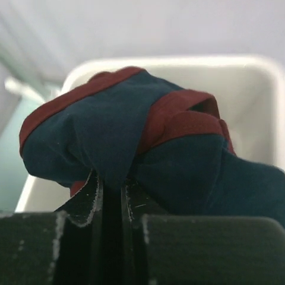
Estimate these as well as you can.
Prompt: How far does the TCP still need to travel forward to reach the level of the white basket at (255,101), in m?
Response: around 0.144 m

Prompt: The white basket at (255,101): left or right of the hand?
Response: right

